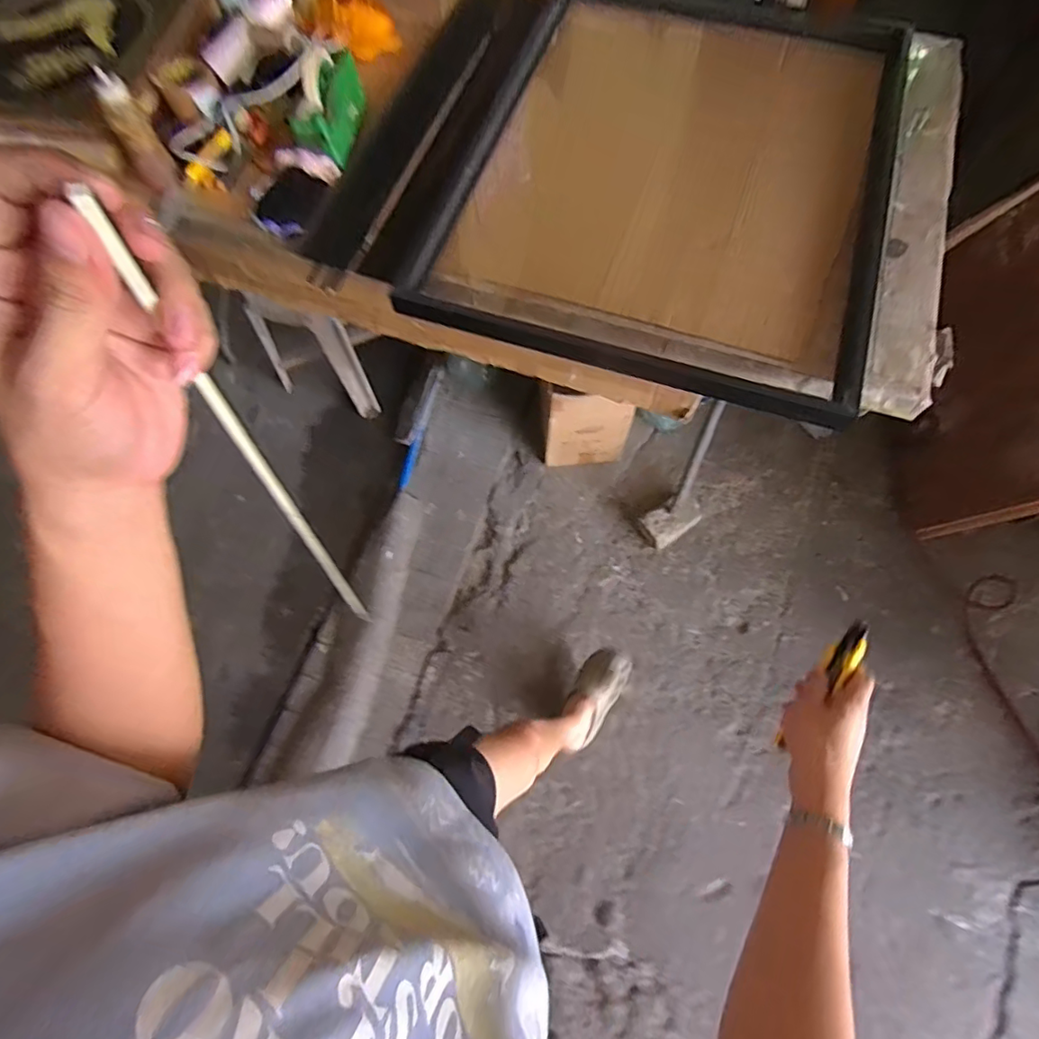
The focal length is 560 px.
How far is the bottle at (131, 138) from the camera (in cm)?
92.3
